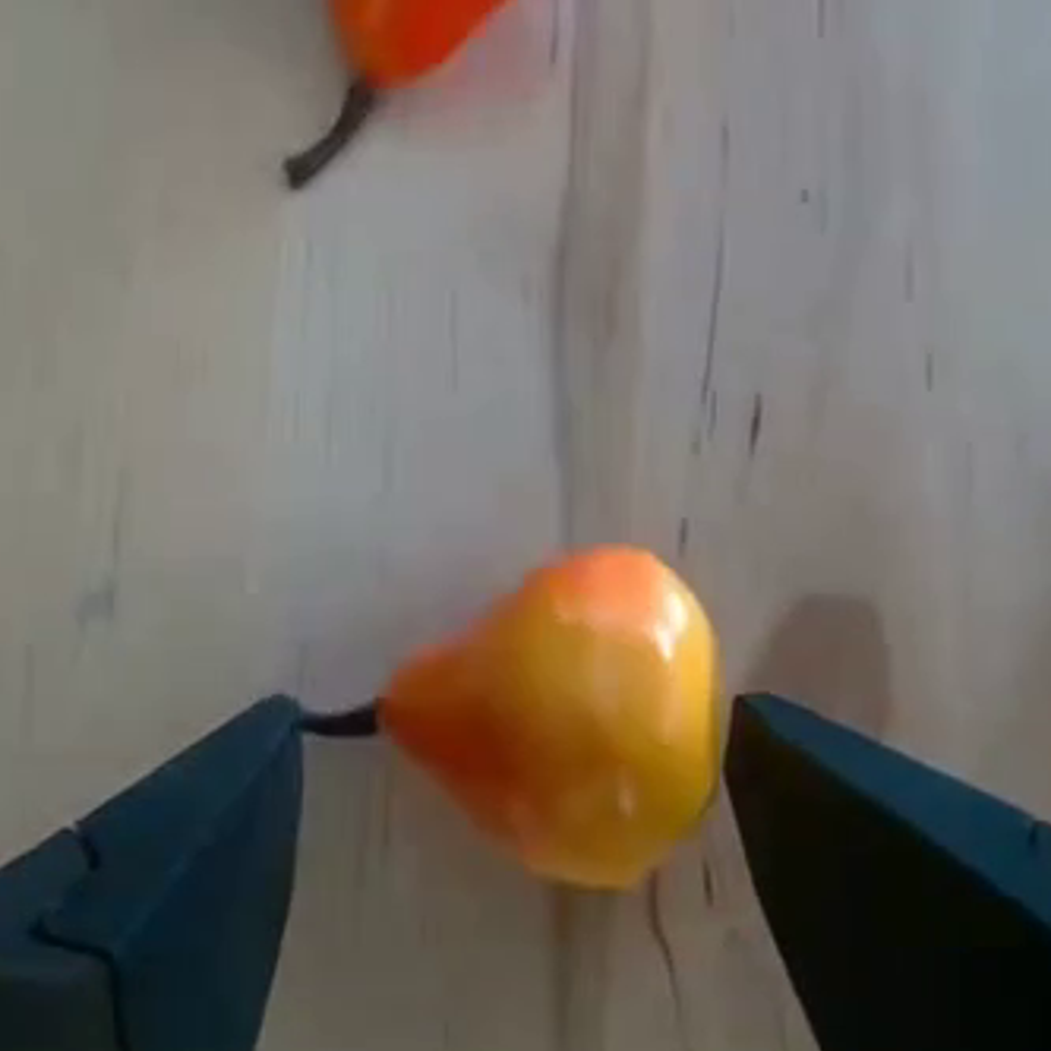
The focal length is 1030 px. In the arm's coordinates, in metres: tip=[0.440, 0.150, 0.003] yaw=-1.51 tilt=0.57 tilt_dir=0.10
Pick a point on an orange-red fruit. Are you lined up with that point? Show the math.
Orange-red fruit: at (553, 711)
Where the gripper would land: (536, 730)
Error right in the image ≈ 0.000 m
Error up in the image ≈ 0.001 m
Image right, in the arm's axes = (cos(yaw), sin(yaw)) = (cos(-1.51), sin(-1.51)) = (0.061, -0.998)
Image up, in the arm's axes = (-sin(yaw), cos(yaw)) = (0.998, 0.061)
Move = error right · image right + error up · image up = 0.000 · (0.061, -0.998) + 0.001 · (0.998, 0.061) = (0.001, 0.000) m
New position = tip + move = (0.440, 0.150) + (0.001, 0.000) = (0.441, 0.150) m
Length of the move = √(0.001² + 0.000²) = 0.001 m
Lined up (within 0.02 m)? 0.001 < 0.02, so yes
